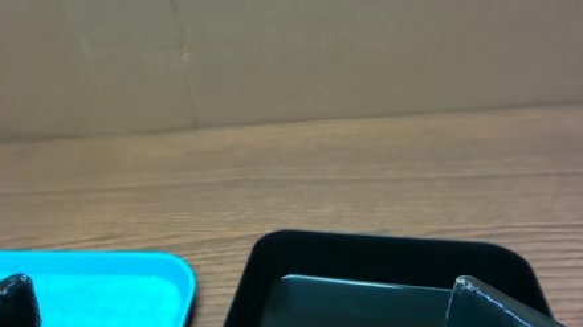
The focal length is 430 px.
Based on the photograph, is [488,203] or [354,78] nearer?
[488,203]

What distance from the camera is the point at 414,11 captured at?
1.826ft

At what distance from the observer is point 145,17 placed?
55.8cm

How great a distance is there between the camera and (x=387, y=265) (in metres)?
0.338

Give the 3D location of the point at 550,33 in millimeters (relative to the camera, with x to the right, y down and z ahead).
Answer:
(323, -164, 571)

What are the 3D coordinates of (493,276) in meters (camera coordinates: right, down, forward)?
(0.139, 0.078, 0.322)

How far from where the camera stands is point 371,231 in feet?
1.334

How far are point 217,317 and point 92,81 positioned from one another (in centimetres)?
44.0

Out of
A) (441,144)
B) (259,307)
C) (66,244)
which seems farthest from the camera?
(441,144)

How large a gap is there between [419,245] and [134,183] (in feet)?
1.126

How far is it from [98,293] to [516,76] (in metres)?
0.569

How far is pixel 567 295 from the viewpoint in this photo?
33.0 cm

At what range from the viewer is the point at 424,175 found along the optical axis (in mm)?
482

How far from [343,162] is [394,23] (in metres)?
0.197

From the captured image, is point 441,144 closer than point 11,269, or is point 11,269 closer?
point 11,269

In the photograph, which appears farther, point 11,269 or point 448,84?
point 448,84

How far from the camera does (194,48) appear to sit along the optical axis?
580 mm

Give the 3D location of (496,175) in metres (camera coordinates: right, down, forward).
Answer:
(0.209, 0.011, 0.473)

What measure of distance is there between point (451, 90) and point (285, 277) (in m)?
0.389

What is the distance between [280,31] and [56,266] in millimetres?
389

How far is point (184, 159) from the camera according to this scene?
0.562 meters

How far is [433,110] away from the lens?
62.7 cm

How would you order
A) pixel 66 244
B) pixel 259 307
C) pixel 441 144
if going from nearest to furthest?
pixel 259 307 → pixel 66 244 → pixel 441 144
